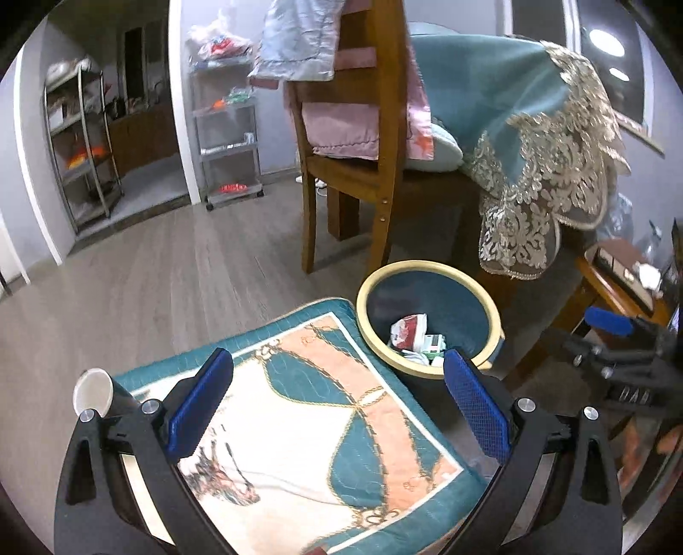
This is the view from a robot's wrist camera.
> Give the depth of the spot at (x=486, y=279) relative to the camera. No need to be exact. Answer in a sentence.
In camera coordinates, the spot at (x=486, y=279) has a depth of 0.50 m.
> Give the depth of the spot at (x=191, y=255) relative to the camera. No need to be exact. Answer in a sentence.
In camera coordinates, the spot at (x=191, y=255) has a depth of 1.01 m.
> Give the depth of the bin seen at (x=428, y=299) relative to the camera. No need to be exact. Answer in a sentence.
In camera coordinates, the bin seen at (x=428, y=299) has a depth of 0.56 m.
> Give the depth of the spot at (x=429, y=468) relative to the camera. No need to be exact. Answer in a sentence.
In camera coordinates, the spot at (x=429, y=468) has a depth of 0.26 m.
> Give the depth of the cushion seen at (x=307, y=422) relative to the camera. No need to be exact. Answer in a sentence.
In camera coordinates, the cushion seen at (x=307, y=422) has a depth of 0.32 m.
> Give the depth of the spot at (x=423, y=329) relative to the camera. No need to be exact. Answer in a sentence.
In camera coordinates, the spot at (x=423, y=329) has a depth of 0.56 m.
